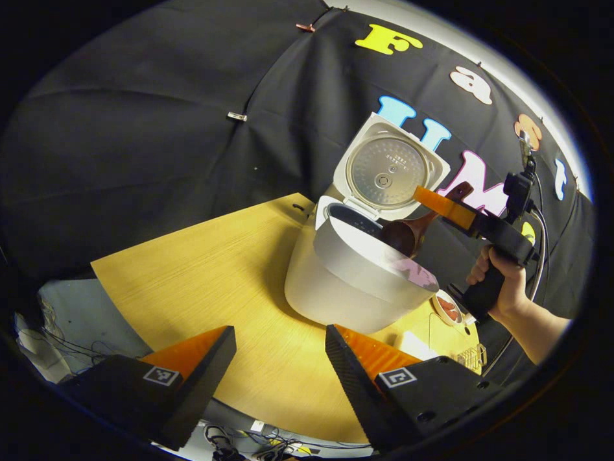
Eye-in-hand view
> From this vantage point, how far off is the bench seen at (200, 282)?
approx. 27.7 centimetres
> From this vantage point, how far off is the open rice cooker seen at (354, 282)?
approx. 25.4 centimetres
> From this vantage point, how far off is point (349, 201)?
approx. 51.7 centimetres
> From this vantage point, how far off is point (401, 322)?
approx. 45.3 centimetres
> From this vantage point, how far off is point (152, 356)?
approx. 7.0 centimetres
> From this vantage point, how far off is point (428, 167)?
approx. 42.0 centimetres
